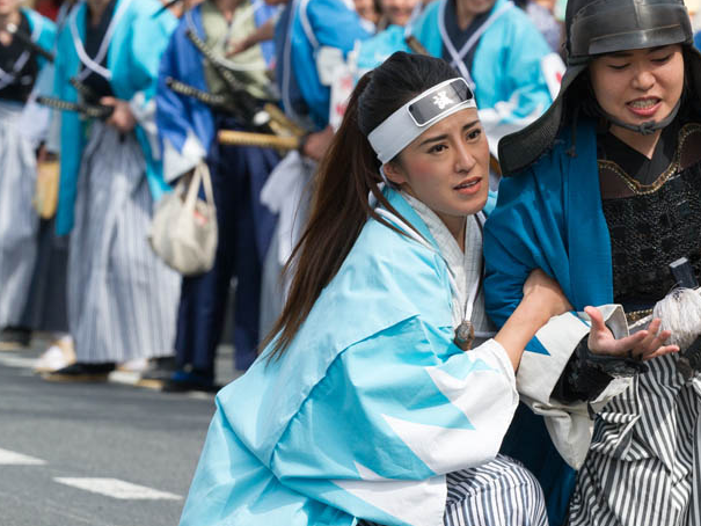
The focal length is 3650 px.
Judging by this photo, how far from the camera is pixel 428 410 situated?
698 cm

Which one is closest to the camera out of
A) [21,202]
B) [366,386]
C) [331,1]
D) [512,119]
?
[366,386]

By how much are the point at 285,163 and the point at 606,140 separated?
337 inches

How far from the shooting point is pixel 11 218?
1990cm

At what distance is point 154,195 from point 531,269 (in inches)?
394

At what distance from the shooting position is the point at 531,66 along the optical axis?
13.4 meters

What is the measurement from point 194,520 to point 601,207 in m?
1.06

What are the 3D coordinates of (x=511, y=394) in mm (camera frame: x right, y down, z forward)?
(312, 255, 7091)

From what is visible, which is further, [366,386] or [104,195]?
[104,195]

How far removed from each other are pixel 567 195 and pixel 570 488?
628mm

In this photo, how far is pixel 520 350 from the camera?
23.8ft

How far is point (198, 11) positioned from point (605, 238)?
975cm

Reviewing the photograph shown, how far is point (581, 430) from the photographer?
729 centimetres

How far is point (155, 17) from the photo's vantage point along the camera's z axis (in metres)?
17.5

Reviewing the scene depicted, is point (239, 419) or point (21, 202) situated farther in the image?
point (21, 202)

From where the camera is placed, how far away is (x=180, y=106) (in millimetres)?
16722

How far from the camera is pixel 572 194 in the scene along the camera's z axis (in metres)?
7.45

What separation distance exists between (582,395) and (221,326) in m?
9.76

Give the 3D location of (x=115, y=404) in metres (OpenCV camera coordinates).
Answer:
(-1.01, 0.61, 15.74)

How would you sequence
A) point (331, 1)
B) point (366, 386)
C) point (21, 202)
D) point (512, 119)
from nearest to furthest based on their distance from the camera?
point (366, 386) < point (512, 119) < point (331, 1) < point (21, 202)

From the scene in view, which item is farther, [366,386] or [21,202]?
[21,202]

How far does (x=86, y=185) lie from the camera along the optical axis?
58.9 ft

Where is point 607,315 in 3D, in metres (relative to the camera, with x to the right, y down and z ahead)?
(0.50, 0.10, 7.07)
